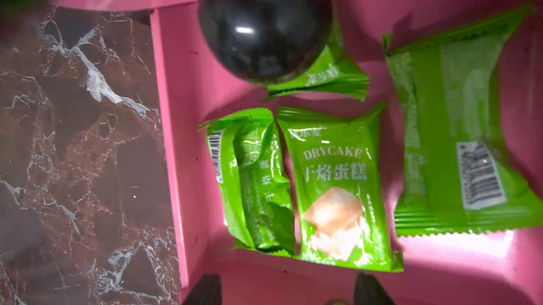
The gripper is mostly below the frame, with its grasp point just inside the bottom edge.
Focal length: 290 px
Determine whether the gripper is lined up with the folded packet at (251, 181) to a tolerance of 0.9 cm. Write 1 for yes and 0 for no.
0
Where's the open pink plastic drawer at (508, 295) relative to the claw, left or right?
right
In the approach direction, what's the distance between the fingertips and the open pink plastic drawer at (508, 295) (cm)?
2.2 cm
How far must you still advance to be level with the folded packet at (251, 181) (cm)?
6.2 cm
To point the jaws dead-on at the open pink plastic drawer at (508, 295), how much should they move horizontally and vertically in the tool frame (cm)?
right 9.8 cm, then down 3.4 cm
